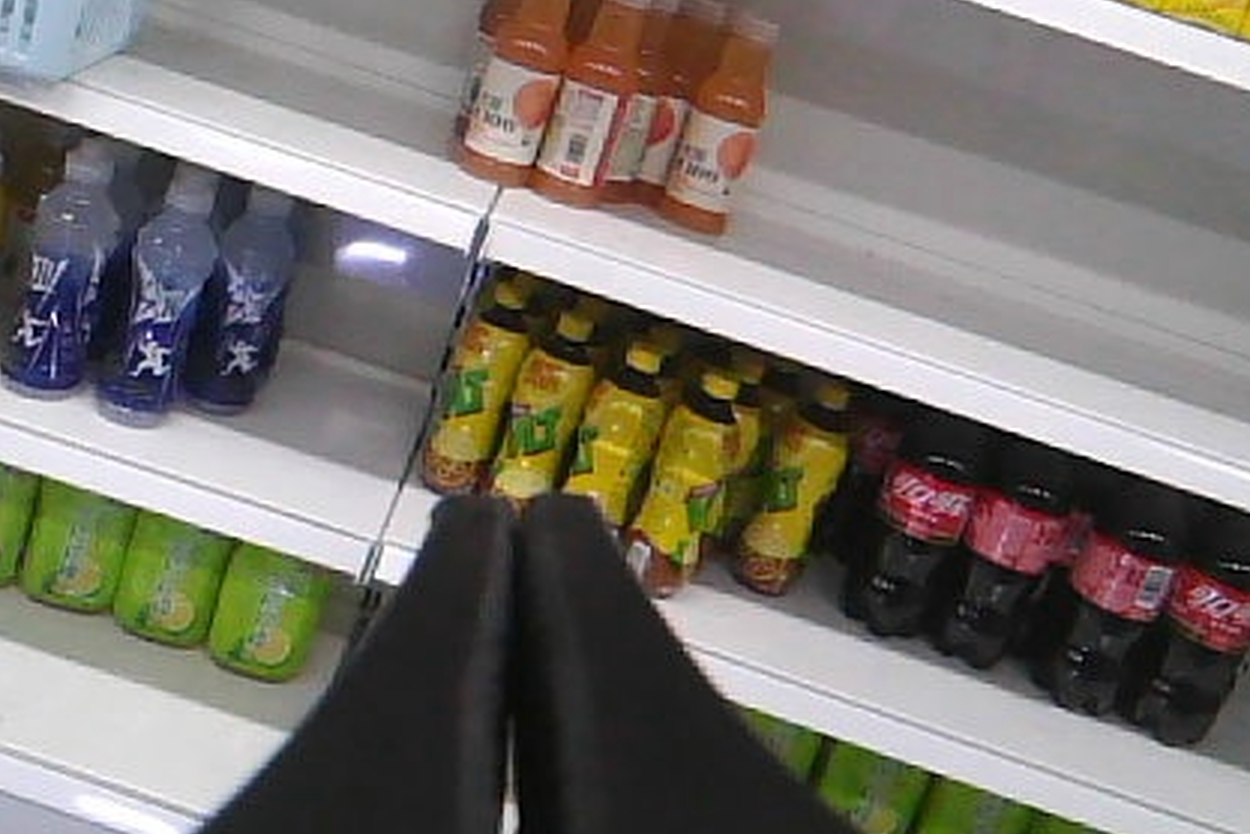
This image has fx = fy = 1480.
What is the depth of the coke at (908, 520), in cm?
125.1
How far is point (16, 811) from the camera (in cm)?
126.4
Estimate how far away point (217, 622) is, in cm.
142.9
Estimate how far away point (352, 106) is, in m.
1.37
